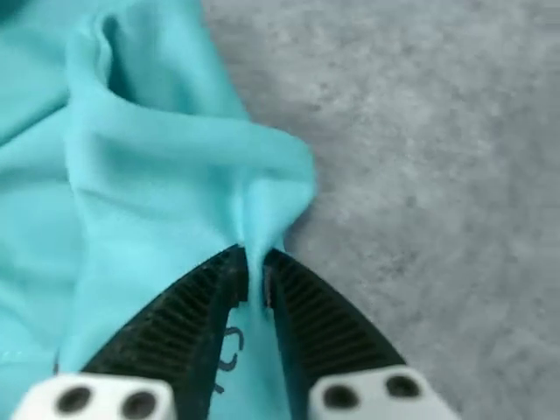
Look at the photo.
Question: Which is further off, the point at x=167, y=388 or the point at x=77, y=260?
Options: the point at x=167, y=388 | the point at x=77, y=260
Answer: the point at x=77, y=260

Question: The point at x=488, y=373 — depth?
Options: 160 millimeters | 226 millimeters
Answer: 160 millimeters

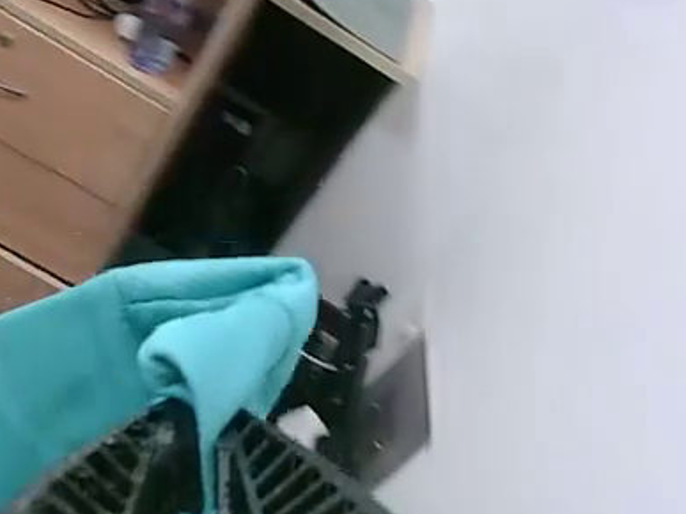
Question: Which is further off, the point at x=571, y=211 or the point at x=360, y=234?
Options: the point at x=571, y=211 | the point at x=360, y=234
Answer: the point at x=360, y=234

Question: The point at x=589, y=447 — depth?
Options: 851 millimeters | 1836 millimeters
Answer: 851 millimeters

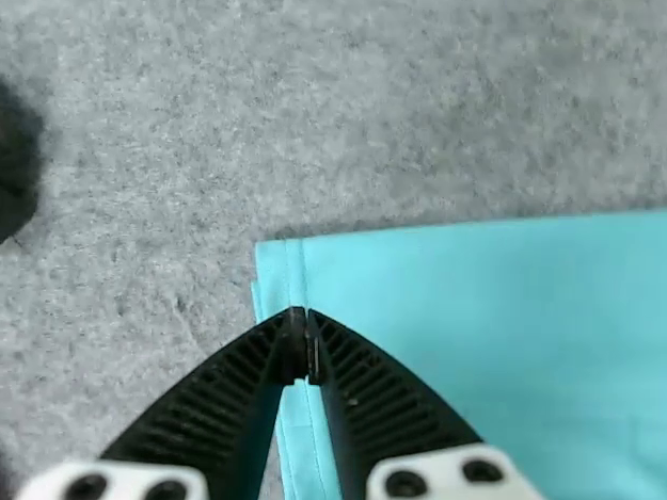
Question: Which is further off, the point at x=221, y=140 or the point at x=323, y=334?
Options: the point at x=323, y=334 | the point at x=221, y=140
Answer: the point at x=221, y=140

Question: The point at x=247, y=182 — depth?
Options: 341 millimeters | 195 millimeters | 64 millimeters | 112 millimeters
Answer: 195 millimeters

